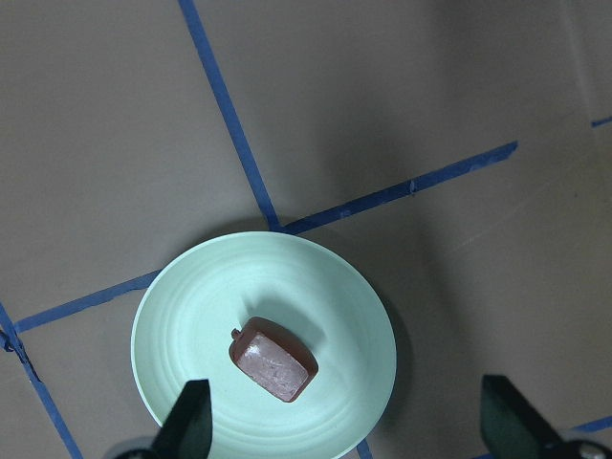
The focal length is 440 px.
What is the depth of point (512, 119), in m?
0.313
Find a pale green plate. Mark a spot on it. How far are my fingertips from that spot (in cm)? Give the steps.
Where the fingertips would meet: at (343, 390), depth ≈ 16.0 cm
Pale green plate: at (279, 277), depth ≈ 33.9 cm
Ahead = object depth - fingertip depth = 33.9 - 16.0 = 17.9 cm
Right of the fingertips ≈ -3.5 cm
Down from the fingertips ≈ -2.2 cm
Total distance = √(ahead² + right² + down²) = √(17.9² + (-3.5)² + (-2.2)²) = 18.4 cm
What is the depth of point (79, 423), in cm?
38.1
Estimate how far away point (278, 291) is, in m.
0.342
